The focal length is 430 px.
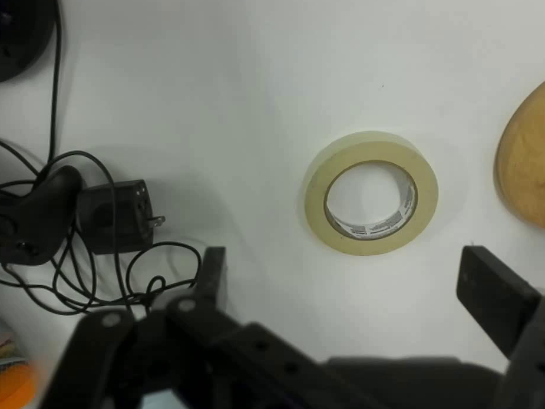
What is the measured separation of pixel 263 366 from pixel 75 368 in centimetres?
4.0

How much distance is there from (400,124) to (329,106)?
0.06 meters

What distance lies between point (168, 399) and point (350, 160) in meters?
0.27

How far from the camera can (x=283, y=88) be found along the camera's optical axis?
360 mm

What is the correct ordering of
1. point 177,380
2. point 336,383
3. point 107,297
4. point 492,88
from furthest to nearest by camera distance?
point 107,297 > point 492,88 > point 177,380 > point 336,383

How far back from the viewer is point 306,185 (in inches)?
15.84

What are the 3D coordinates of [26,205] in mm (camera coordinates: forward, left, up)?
(370, 215, -1)

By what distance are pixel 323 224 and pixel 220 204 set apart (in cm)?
10.1

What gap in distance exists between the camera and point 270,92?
0.36 m

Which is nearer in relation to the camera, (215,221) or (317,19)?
(317,19)

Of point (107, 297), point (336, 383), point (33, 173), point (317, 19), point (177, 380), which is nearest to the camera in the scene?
point (336, 383)

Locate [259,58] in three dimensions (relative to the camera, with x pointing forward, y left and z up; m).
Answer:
(0.348, 0.011, 0.118)

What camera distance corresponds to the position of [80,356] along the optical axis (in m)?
0.09

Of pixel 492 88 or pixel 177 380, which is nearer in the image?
pixel 177 380

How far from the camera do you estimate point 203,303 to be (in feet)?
0.38

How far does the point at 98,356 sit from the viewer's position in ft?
0.31

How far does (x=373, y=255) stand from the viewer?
44.6cm

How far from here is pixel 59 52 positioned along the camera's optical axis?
342mm

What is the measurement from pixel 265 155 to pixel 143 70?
126mm

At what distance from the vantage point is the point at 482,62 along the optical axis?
1.144ft

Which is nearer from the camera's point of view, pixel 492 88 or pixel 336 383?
pixel 336 383

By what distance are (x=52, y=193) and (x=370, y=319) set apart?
0.35m

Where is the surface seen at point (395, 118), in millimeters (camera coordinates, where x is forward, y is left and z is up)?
(373, -104, 73)
